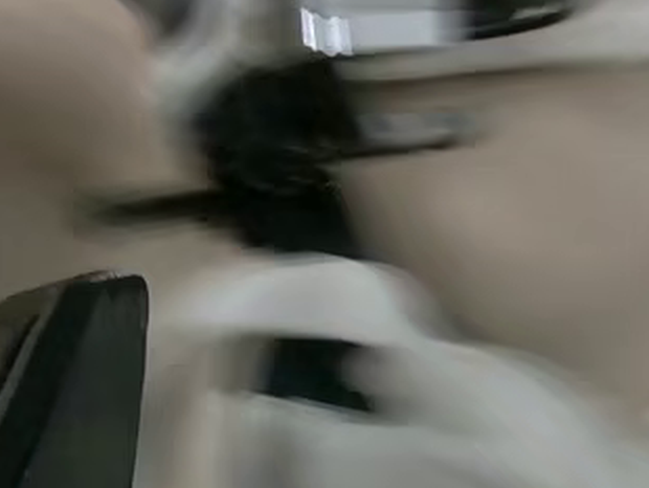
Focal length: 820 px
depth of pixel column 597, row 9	36.9 cm
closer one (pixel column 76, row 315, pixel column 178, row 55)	pixel column 76, row 315
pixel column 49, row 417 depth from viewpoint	6.9 cm
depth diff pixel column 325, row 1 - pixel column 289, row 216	-5.2 cm
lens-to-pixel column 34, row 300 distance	8.2 cm
